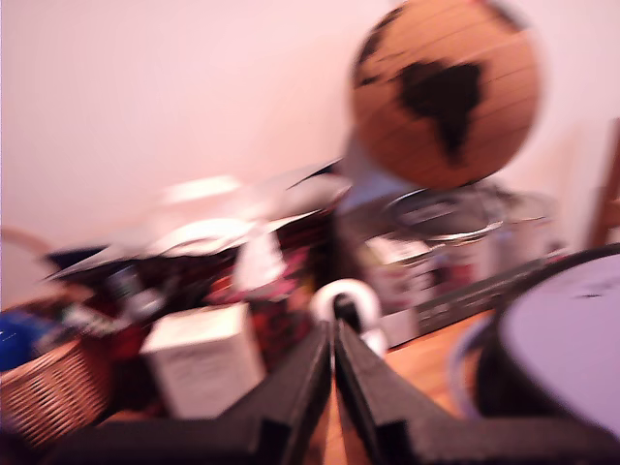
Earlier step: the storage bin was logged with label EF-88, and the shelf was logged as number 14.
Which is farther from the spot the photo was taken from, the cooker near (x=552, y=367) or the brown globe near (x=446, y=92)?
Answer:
the brown globe
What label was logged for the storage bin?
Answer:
EF-88
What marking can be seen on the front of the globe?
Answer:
A black South America shape
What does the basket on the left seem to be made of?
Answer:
It seems to be made of woven wicker.
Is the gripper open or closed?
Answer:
Closed, or nearly so
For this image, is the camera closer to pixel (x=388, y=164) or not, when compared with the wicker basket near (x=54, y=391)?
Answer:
no
